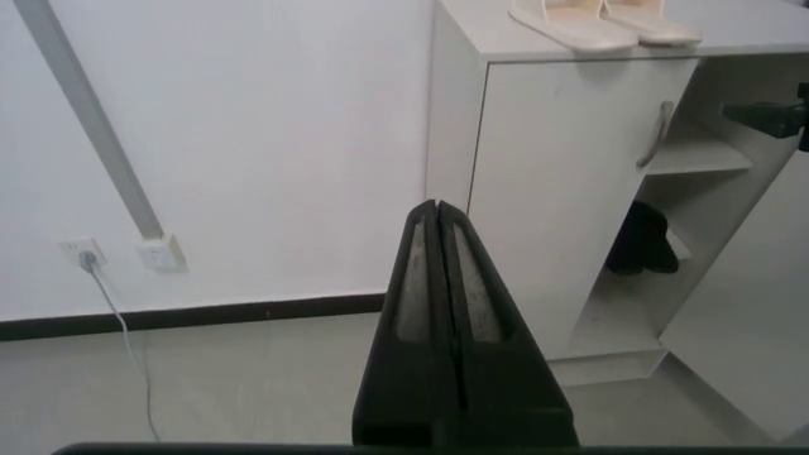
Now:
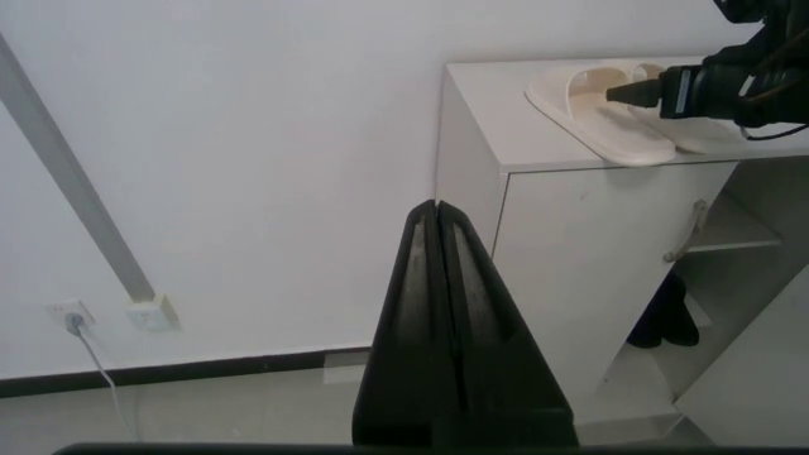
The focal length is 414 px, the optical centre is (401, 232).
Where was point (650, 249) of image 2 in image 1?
[623, 153]
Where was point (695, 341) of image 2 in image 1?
[675, 269]
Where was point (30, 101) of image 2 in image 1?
[54, 29]
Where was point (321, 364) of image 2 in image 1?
[321, 312]
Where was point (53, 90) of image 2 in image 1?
[74, 19]
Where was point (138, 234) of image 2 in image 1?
[150, 169]
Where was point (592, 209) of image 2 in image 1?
[566, 104]
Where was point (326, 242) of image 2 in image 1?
[327, 180]
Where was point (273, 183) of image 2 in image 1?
[277, 118]
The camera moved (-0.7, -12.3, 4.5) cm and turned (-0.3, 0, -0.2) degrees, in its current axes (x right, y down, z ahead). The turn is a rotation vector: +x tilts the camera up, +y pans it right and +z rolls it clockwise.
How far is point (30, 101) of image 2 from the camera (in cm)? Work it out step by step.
Same point in image 1: (54, 29)
Lens distortion: small
Without the rotation = (54, 29) rotated by (0.3, 0, 0.2) degrees = (54, 25)
Parallax in y = 25 - 101 = -76 px
Pixels from centre = 25 - 232 = -207 px
Depth = (focal length · move down - pixels from centre · move ahead) / parallax = (414 · (-12.3) - (-207) · 4.5) / (-76) = (-5092.2 - (-931.5)) / (-76) = -4160.7 / (-76) = 54.7 cm
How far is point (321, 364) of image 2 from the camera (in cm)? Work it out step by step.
Same point in image 1: (321, 312)
Lens distortion: small
Without the rotation = (321, 312) rotated by (0.3, 0, 0.2) degrees = (321, 309)
Parallax in y = 309 - 364 = -55 px
Pixels from centre = 309 - 232 = 77 px
Depth = (focal length · move down - pixels from centre · move ahead) / parallax = (414 · (-12.3) - 77 · 4.5) / (-55) = (-5092.2 - 346.5) / (-55) = -5438.7 / (-55) = 98.9 cm
